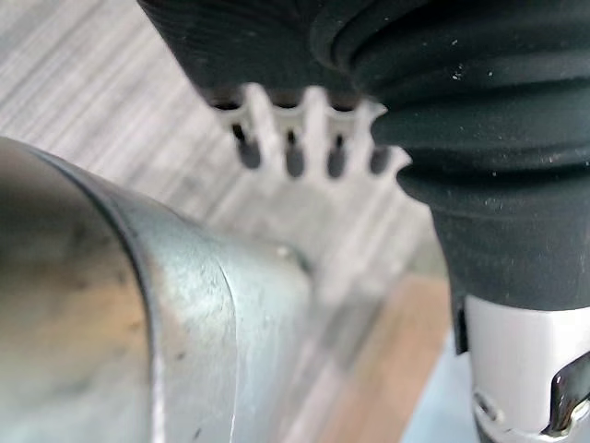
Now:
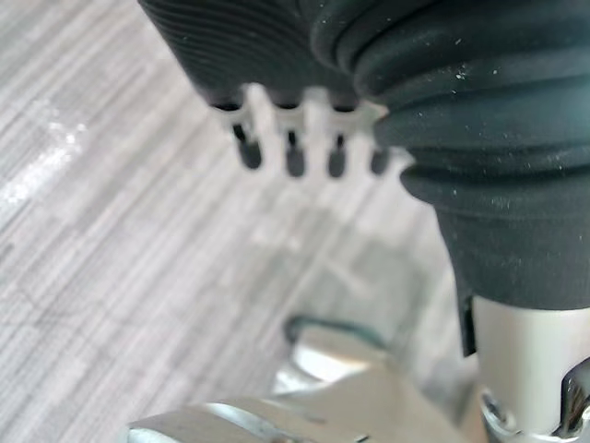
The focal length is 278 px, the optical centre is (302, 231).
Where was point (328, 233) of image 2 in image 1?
hidden
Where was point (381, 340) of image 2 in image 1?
[304, 257]
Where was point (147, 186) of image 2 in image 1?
[25, 77]
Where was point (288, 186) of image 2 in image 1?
hidden
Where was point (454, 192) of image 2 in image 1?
on the gripper
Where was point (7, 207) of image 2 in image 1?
out of view
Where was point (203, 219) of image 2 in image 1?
[102, 123]
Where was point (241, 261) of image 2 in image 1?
[153, 175]
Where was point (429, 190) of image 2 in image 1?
on the gripper
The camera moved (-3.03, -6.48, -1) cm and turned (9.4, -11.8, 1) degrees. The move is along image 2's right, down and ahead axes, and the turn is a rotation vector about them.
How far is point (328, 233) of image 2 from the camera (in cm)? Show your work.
Match in image 1: hidden, so can't triangulate
Depth by eye ≈ 53.6 cm
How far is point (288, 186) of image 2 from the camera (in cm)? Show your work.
Match in image 1: hidden, so can't triangulate
Depth by eye ≈ 54.9 cm
